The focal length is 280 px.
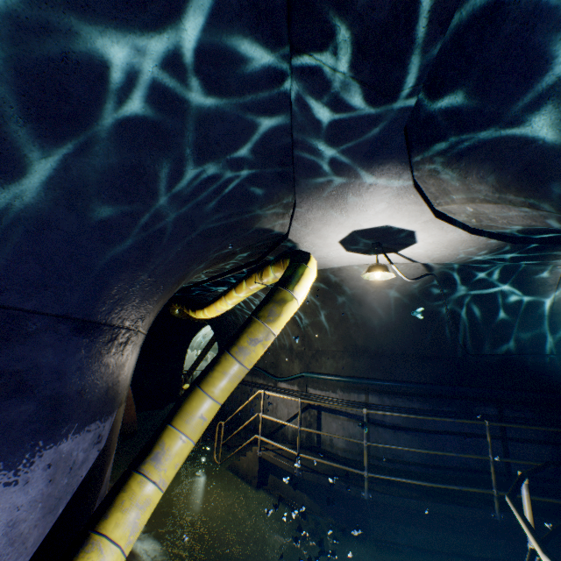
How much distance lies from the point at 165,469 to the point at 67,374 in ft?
4.07

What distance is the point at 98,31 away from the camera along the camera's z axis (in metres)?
1.31

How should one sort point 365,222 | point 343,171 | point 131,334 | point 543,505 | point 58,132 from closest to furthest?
1. point 58,132
2. point 343,171
3. point 131,334
4. point 365,222
5. point 543,505

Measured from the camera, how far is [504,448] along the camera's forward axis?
17.9ft

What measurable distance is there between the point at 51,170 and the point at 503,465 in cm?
795

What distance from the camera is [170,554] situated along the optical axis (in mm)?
4090

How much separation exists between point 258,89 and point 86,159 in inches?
47.4

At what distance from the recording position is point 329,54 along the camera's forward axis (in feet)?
5.33

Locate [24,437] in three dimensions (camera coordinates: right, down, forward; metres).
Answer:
(-1.78, 1.09, 1.95)

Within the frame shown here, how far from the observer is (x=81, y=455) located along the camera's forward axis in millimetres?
2502

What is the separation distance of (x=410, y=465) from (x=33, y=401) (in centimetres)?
634

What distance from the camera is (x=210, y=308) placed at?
6.94m

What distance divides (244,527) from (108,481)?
2.98 meters

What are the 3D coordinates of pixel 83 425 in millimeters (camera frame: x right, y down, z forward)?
(-1754, 1293, 2500)

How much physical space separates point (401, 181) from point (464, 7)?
1.38 meters

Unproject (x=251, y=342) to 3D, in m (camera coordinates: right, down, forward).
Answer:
(-0.34, 0.71, 3.21)

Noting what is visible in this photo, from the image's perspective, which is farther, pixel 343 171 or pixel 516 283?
pixel 516 283

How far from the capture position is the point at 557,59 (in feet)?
4.83

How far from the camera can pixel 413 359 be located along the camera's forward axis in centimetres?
601

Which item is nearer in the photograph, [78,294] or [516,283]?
[78,294]

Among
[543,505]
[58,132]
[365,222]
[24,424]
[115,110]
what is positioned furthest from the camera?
[543,505]

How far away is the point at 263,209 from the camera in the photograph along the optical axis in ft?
11.2
